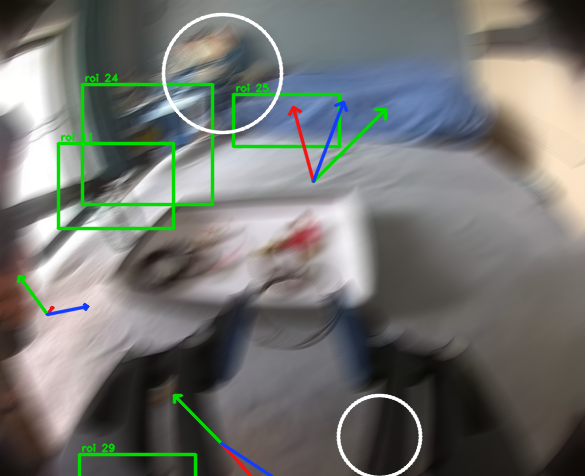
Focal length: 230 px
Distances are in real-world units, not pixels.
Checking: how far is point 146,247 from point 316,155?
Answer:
46.8cm
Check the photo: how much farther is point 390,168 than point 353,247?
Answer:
21.9cm
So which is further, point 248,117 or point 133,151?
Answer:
point 133,151
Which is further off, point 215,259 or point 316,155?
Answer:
point 316,155
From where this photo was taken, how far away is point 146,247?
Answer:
28.7cm
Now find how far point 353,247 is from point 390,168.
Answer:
32.8cm
